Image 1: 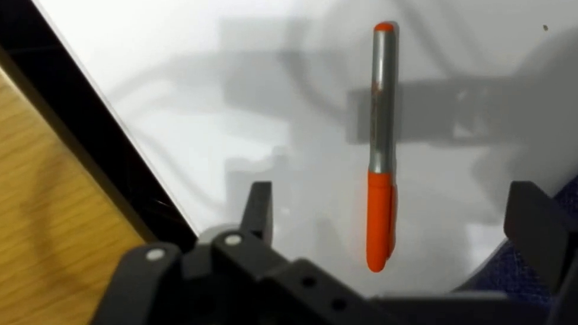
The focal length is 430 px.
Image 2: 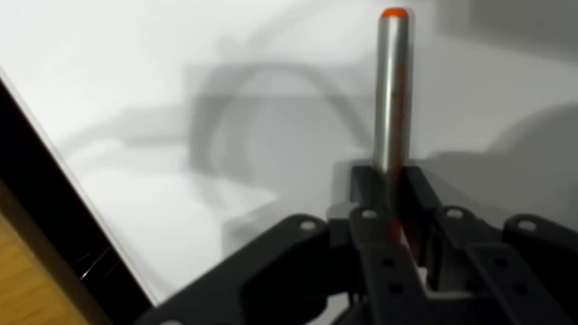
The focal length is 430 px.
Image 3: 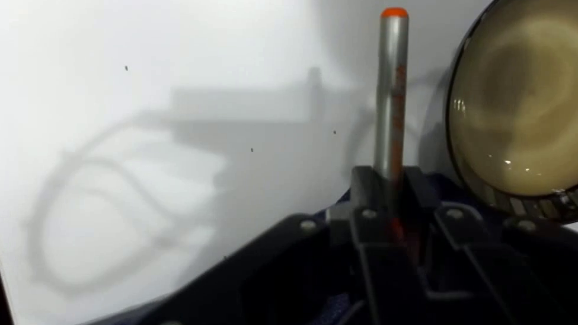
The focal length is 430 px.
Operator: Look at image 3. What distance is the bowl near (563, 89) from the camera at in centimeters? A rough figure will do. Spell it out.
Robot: Thirty-six centimetres.
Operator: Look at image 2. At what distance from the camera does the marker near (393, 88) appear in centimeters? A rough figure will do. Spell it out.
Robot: Fifteen centimetres.
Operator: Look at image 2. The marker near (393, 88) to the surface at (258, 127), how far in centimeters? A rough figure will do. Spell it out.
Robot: Five centimetres.
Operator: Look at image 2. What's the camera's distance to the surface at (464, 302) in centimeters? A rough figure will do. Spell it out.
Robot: Nine centimetres.
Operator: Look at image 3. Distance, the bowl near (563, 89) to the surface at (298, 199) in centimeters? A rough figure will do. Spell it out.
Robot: Twenty-four centimetres.
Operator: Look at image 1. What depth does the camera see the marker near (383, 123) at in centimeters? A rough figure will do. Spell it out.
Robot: Twenty-two centimetres.
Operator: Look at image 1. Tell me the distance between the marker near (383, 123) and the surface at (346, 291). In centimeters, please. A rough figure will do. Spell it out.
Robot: Fifteen centimetres.
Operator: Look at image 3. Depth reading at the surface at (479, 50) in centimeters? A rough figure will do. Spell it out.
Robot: Thirty-three centimetres.
